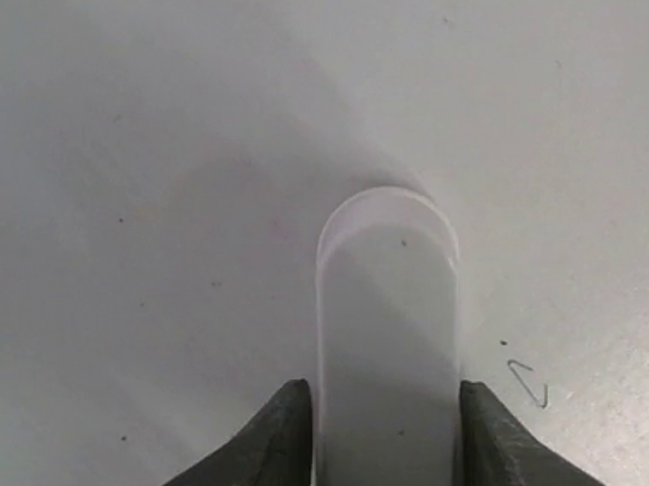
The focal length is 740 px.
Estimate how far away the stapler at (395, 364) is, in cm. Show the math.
True size ≈ 2.2 cm
Edge pixels: (318, 364), (460, 364)
Apparent size = 460 - 318 = 142 px
Distance from the camera = focal length × true size / apparent size = 740 × 2.2 / 142 = 11.5 cm
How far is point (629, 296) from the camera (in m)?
0.150
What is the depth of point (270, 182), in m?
0.146
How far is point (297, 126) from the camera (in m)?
0.143
